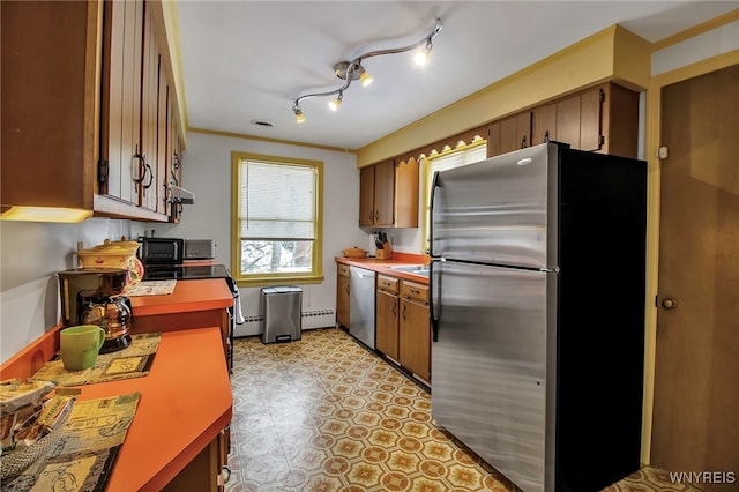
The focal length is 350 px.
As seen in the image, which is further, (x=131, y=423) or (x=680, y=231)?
(x=680, y=231)

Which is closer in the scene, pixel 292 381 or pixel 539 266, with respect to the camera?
pixel 539 266

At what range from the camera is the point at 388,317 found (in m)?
3.45

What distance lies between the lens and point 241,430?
2.30m

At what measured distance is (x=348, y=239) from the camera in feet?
15.8

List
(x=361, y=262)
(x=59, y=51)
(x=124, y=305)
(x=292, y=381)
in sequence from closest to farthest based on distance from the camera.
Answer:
(x=59, y=51) → (x=124, y=305) → (x=292, y=381) → (x=361, y=262)

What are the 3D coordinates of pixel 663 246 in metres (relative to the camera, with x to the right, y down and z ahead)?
(1.69, 0.00, 1.99)

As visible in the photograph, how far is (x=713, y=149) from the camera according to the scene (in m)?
1.80

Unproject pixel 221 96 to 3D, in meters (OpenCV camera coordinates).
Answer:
(-1.25, -1.26, 2.92)

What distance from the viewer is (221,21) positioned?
186 cm

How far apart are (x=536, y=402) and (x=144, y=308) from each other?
1.91 m

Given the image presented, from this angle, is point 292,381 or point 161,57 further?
point 292,381

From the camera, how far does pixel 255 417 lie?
97.1 inches

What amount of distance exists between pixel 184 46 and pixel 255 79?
54 cm

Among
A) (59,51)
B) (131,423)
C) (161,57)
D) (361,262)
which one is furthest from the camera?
(361,262)

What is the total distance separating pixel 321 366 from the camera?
340cm

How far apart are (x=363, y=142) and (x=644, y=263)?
3224 mm

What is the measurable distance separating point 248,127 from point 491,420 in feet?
11.8

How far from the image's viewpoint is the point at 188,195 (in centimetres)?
257

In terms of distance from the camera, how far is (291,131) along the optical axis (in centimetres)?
392

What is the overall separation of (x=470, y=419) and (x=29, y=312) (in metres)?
2.13

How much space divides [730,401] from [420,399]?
181 centimetres

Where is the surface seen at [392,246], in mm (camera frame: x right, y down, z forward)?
(300, 8, 4613)
